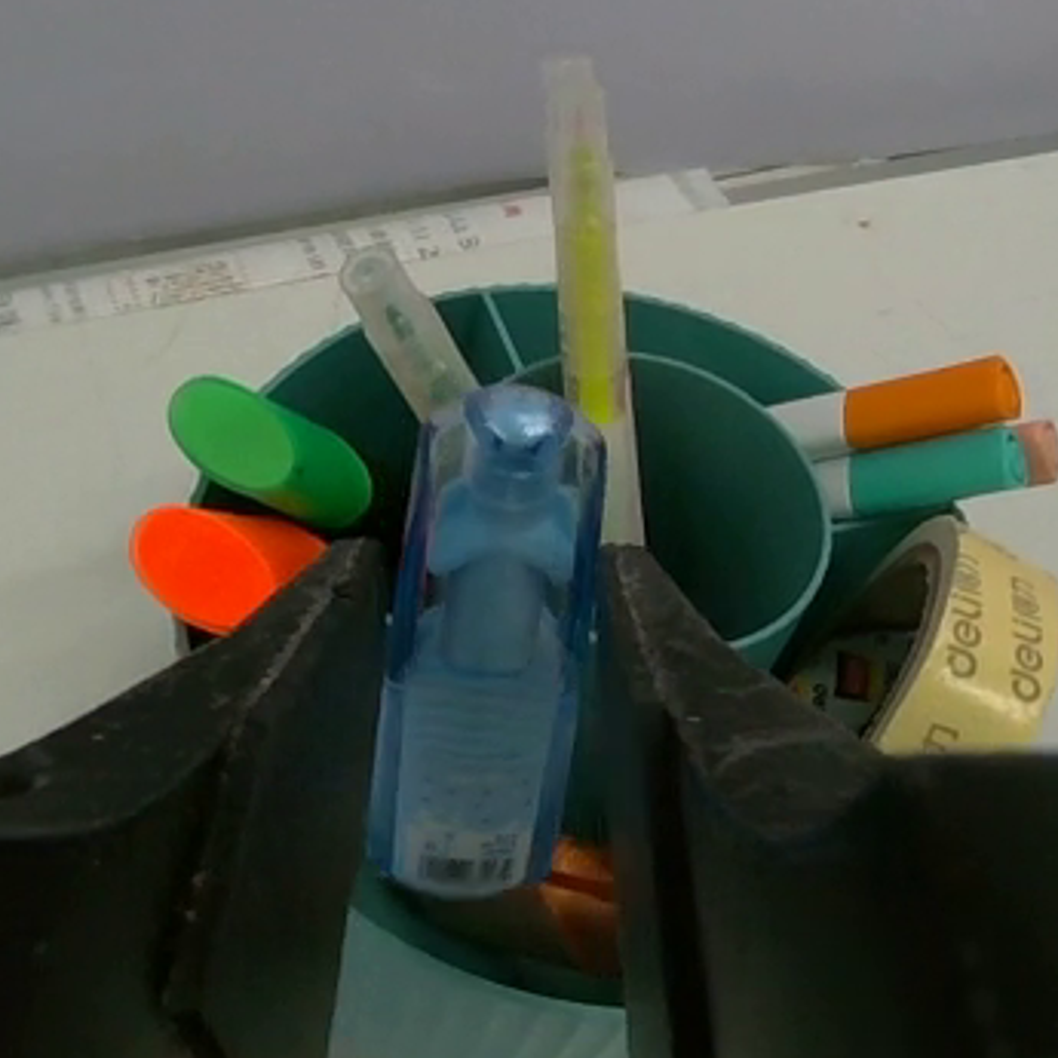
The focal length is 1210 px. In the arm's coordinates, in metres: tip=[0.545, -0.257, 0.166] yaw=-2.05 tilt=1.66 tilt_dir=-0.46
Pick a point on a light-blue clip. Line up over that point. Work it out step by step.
Light-blue clip: at (486, 611)
Going straight down, the gripper lands at: (485, 570)
Error right in the image ~ -0.001 m
Error up in the image ~ -0.013 m
Image right, in the arm's axes = (cos(yaw), sin(yaw)) = (cos(-2.05), sin(-2.05)) = (-0.461, -0.887)
Image up, in the arm's axes = (-sin(yaw), cos(yaw)) = (0.887, -0.461)
Move = error right * image right + error up * image up = -0.001 * (-0.461, -0.887) + (-0.013) * (0.887, -0.461) = (-0.011, 0.007) m
Target = tip + move = (0.545, -0.257) + (-0.011, 0.007) = (0.534, -0.250) m
Length of the move = sqrt((-0.011)**2 + 0.007**2) = 0.013 m
Lined up already (within 0.02 m)? 0.013 < 0.02, so yes
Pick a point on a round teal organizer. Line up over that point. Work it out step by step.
Round teal organizer: at (495, 1050)
Going straight down, the gripper lands at: (485, 570)
Error right in the image ~ 0.013 m
Error up in the image ~ -0.032 m
Image right, in the arm's axes = (cos(yaw), sin(yaw)) = (cos(-2.05), sin(-2.05)) = (-0.461, -0.887)
Image up, in the arm's axes = (-sin(yaw), cos(yaw)) = (0.887, -0.461)
Move = error right * image right + error up * image up = 0.013 * (-0.461, -0.887) + (-0.032) * (0.887, -0.461) = (-0.034, 0.003) m
Target = tip + move = (0.545, -0.257) + (-0.034, 0.003) = (0.511, -0.254) m
Length of the move = sqrt((-0.034)**2 + 0.003**2) = 0.034 m
Lined up already (within 0.02 m)? 0.034 >= 0.02, so no
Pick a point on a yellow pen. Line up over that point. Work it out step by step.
Yellow pen: at (581, 240)
Going straight down, the gripper lands at: (485, 570)
Error right in the image ~ 0.011 m
Error up in the image ~ 0.057 m
Image right, in the arm's axes = (cos(yaw), sin(yaw)) = (cos(-2.05), sin(-2.05)) = (-0.461, -0.887)
Image up, in the arm's axes = (-sin(yaw), cos(yaw)) = (0.887, -0.461)
Move = error right * image right + error up * image up = 0.011 * (-0.461, -0.887) + 0.057 * (0.887, -0.461) = (0.045, -0.036) m
Target = tip + move = (0.545, -0.257) + (0.045, -0.036) = (0.590, -0.293) m
Length of the move = sqrt(0.045**2 + (-0.036)**2) = 0.058 m
Lined up already (within 0.02 m)? 0.058 >= 0.02, so no
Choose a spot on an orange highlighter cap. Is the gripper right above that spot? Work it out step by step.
Orange highlighter cap: at (210, 562)
Going straight down, the gripper lands at: (485, 570)
Error right in the image ~ -0.038 m
Error up in the image ~ 0.020 m
Image right, in the arm's axes = (cos(yaw), sin(yaw)) = (cos(-2.05), sin(-2.05)) = (-0.461, -0.887)
Image up, in the arm's axes = (-sin(yaw), cos(yaw)) = (0.887, -0.461)
Move = error right * image right + error up * image up = -0.038 * (-0.461, -0.887) + 0.020 * (0.887, -0.461) = (0.035, 0.024) m
Target = tip + move = (0.545, -0.257) + (0.035, 0.024) = (0.580, -0.233) m
Length of the move = sqrt(0.035**2 + 0.024**2) = 0.042 m
Lined up (within 0.02 m)? 0.042 >= 0.02, so no
